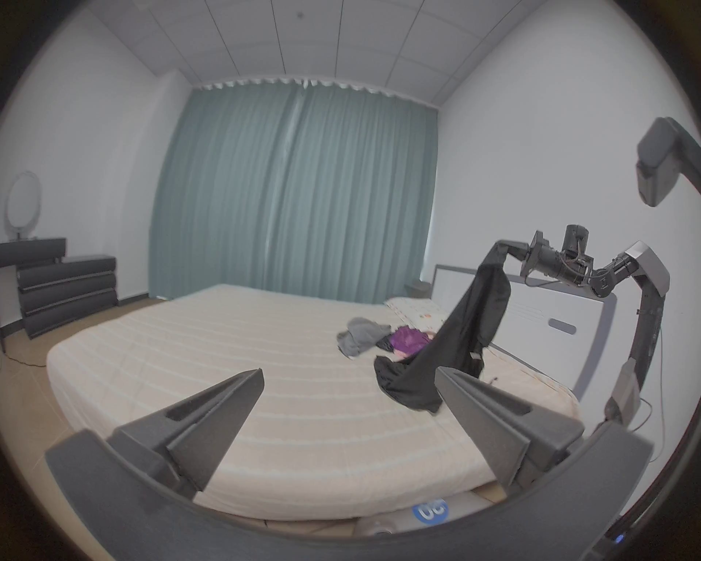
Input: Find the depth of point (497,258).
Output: 13.7 inches.
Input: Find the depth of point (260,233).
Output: 69.3 inches.
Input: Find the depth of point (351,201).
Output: 72.1 inches.
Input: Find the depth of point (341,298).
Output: 77.1 inches.
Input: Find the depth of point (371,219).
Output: 74.3 inches.
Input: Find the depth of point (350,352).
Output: 28.3 inches.
